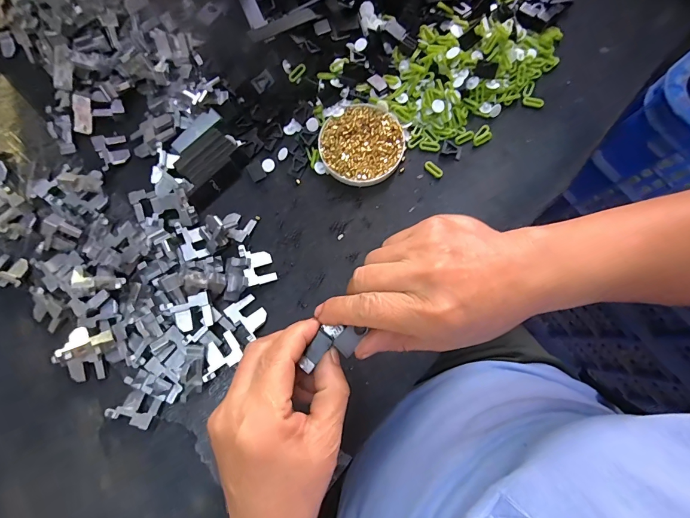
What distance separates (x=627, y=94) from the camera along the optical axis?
34.4 centimetres

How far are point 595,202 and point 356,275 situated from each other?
407 millimetres

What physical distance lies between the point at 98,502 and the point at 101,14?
16.07 inches

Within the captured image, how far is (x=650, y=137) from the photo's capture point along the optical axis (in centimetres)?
33.9

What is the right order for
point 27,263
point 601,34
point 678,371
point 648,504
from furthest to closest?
point 678,371
point 601,34
point 27,263
point 648,504

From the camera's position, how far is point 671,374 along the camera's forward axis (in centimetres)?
52.0

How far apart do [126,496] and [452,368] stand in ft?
0.984

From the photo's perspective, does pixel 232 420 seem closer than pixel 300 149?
Yes

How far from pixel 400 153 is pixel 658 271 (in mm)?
202

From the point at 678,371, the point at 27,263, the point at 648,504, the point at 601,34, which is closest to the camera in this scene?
the point at 648,504

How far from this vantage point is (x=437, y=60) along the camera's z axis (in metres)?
0.320

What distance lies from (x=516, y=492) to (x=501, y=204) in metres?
0.222

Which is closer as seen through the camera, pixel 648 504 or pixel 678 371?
pixel 648 504

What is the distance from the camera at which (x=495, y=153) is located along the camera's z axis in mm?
330

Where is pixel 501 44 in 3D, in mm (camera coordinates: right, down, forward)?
(141, -193, 321)

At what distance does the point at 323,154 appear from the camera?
320mm

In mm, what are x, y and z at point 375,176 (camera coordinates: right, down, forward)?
(27, -73, 317)

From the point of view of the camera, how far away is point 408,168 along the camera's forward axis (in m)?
0.328

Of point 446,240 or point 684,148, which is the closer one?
point 446,240

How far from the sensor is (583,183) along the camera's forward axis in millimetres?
445

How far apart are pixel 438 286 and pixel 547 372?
0.271 meters

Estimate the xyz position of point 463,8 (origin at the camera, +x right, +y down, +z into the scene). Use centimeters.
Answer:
(11.1, -23.4, 33.2)

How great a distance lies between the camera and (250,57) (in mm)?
327
